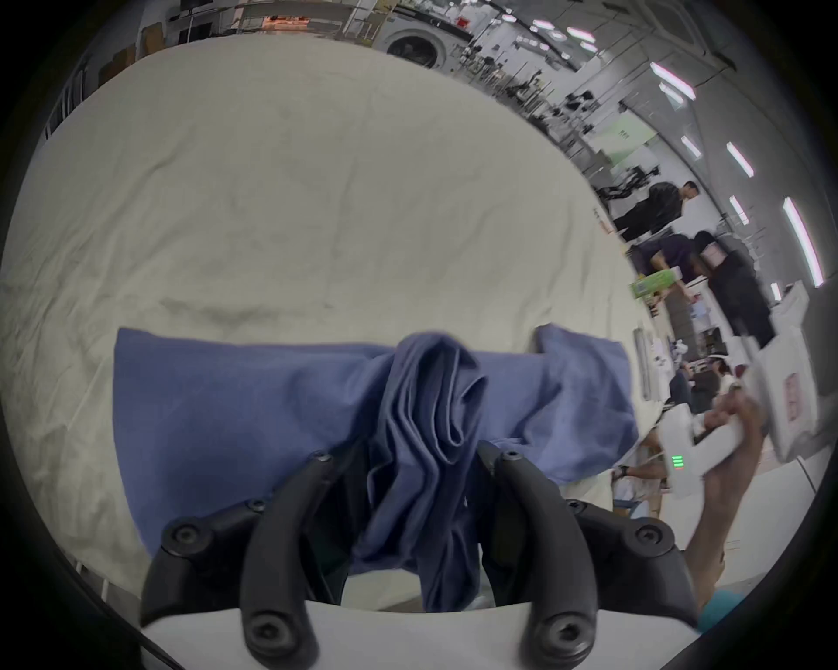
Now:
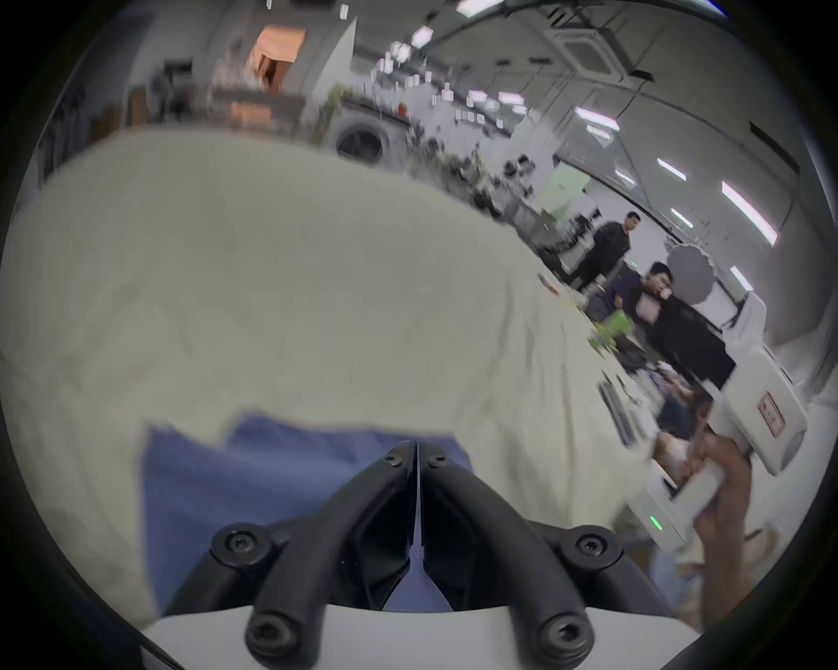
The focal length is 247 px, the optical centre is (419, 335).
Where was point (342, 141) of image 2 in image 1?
[393, 46]
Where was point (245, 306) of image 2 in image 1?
[296, 179]
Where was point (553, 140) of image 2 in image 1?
[622, 86]
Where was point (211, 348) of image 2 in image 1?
[250, 224]
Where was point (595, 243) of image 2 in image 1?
[649, 199]
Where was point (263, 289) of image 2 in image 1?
[318, 163]
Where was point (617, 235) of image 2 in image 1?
[672, 198]
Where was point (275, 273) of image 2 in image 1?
[333, 148]
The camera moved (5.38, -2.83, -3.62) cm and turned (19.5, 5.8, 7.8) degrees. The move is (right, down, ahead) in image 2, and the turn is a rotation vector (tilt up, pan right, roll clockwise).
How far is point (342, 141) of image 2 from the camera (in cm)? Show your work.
Same point in image 1: (393, 46)
Lens distortion: too large to triangulate
Depth by eye ≈ 146.6 cm
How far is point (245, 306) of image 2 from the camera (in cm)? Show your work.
Same point in image 1: (296, 179)
Lens distortion: too large to triangulate
Depth by eye ≈ 24.8 cm
